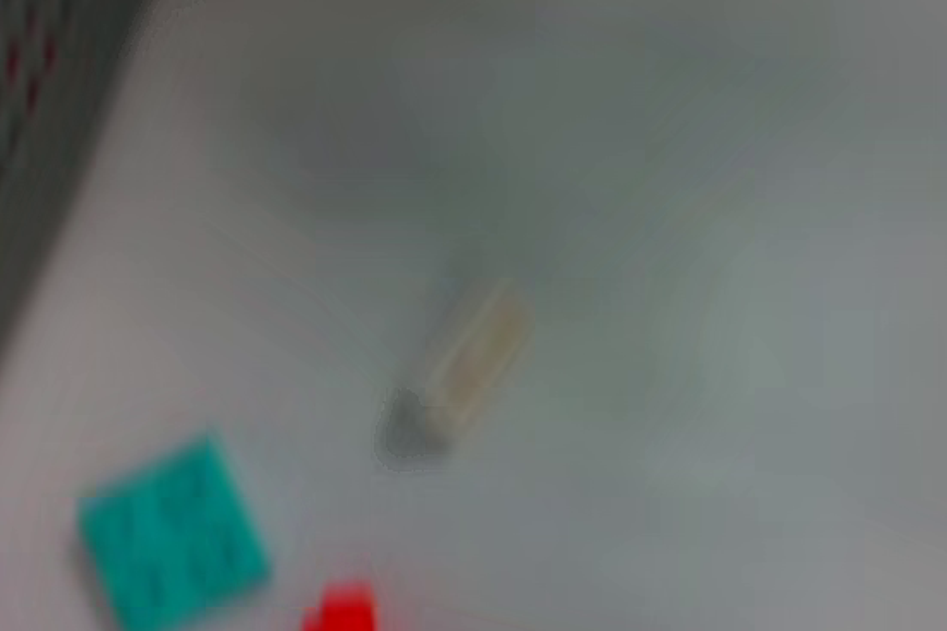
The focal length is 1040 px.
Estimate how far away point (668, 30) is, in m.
0.290
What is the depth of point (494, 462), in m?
0.250
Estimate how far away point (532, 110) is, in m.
0.280
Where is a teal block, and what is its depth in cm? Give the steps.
Location: (172, 537)
Edge pixels: (134, 474), (205, 613)
Span in the image = √((205 − 134)² + (613 − 474)²) = 156 px
Actual span ≈ 3.6 cm
Depth = focal length × actual span ÷ span in the image = 1040 × 3.6 ÷ 156 = 24.0 cm
